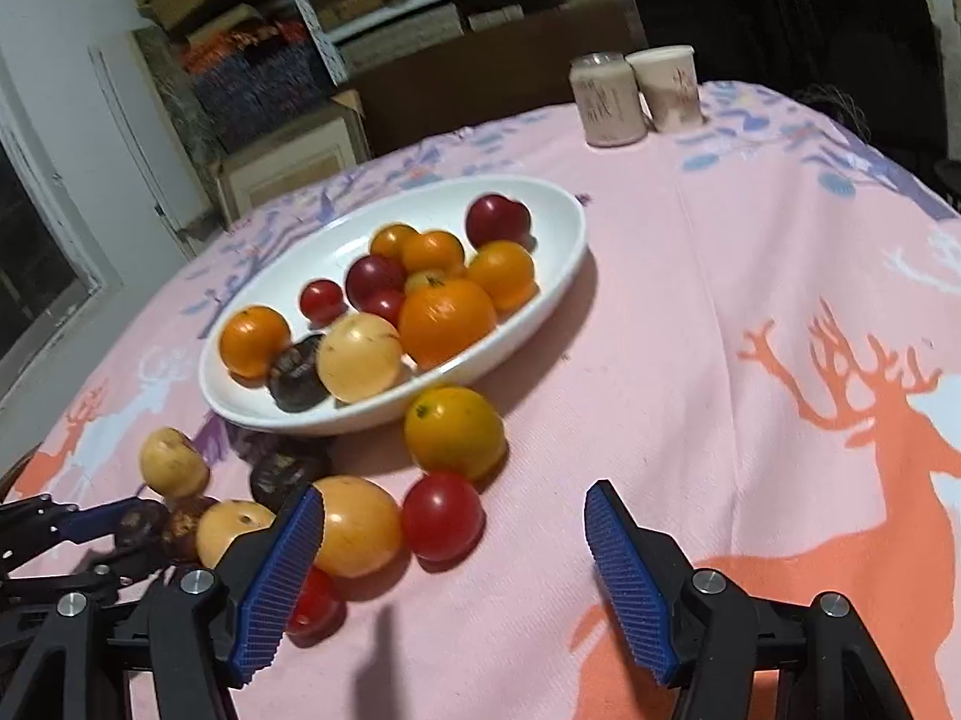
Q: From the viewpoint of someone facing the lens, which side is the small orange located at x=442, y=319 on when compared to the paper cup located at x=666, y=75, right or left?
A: right
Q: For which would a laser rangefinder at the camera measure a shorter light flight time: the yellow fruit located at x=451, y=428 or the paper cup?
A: the yellow fruit
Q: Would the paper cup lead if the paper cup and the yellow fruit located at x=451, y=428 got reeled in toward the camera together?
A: no
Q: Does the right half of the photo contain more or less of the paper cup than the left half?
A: more
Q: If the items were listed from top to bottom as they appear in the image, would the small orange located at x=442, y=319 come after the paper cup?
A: yes
